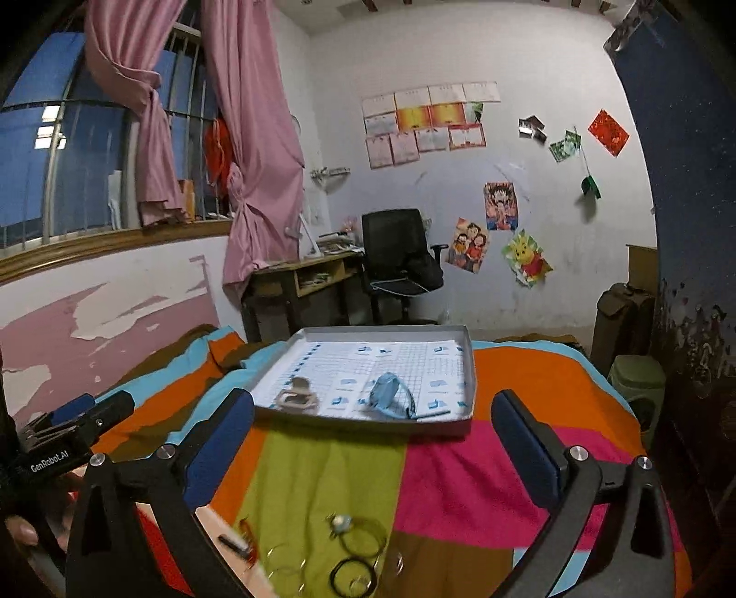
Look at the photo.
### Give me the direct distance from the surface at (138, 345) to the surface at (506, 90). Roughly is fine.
2.8 m

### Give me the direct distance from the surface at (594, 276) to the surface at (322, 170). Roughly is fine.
2.3 m

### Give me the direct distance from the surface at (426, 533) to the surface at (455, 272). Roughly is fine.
2.0 m

